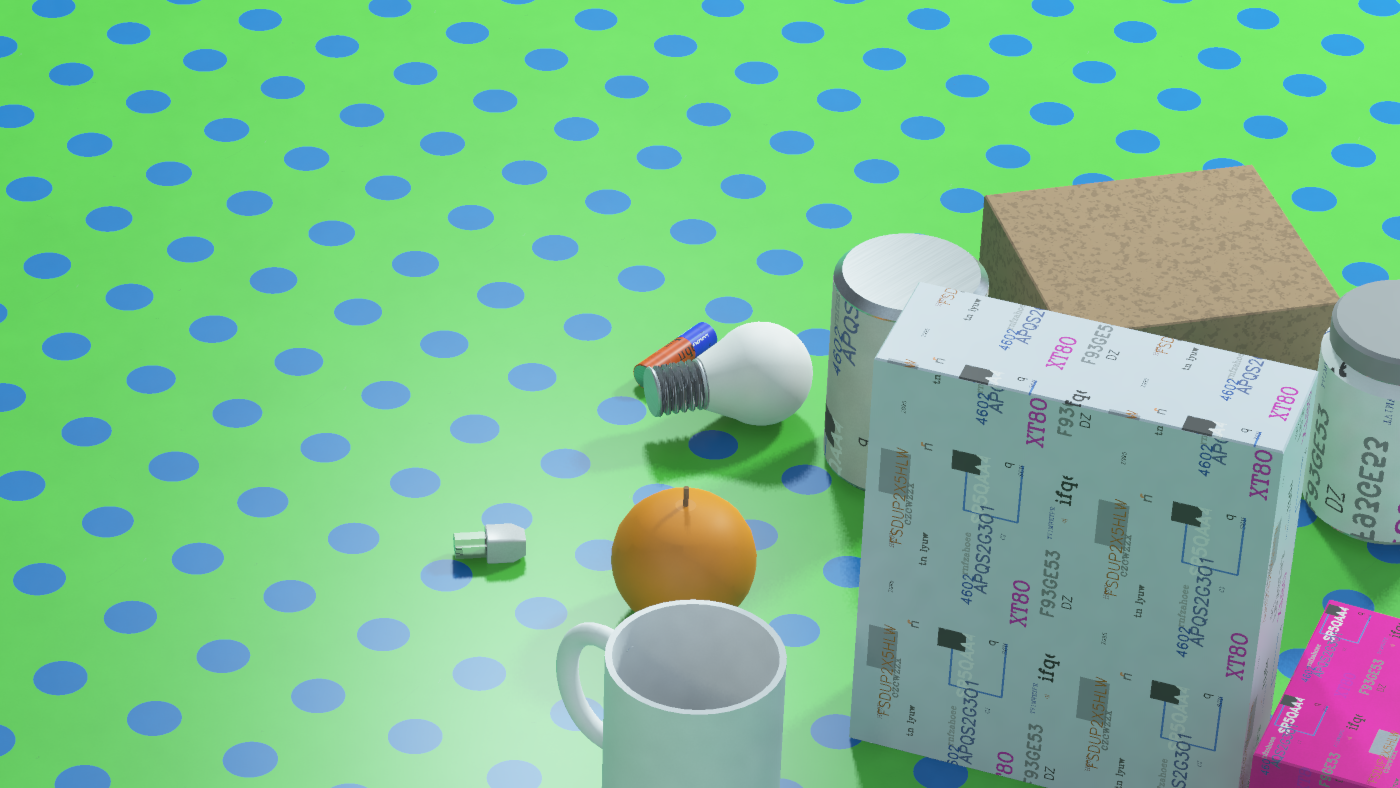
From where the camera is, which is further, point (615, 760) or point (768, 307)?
point (768, 307)

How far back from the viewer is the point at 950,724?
190.6cm

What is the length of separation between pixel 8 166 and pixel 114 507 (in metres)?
0.31

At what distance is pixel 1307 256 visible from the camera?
7.016ft

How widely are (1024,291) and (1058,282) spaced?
23mm

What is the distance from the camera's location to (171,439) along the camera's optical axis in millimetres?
2100

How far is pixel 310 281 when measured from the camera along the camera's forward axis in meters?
2.21

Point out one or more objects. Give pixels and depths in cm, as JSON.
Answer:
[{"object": "battery", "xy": [679, 349], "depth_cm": 215.2}, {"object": "mug", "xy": [688, 676], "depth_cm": 187.9}]

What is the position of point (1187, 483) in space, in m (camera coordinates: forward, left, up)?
(1.789, -0.203, -0.037)

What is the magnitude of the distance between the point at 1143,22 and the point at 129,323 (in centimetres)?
63.3

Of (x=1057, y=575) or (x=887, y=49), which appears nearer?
(x=1057, y=575)

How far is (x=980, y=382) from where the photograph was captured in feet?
5.90

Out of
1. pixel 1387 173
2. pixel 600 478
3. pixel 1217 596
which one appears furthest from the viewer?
pixel 1387 173

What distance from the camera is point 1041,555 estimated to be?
183.7 centimetres

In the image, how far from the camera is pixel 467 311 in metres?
2.20

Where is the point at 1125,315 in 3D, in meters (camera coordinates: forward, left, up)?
(2.091, -0.207, 0.038)

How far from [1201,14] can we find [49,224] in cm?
67.6

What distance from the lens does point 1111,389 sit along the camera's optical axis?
1797 millimetres
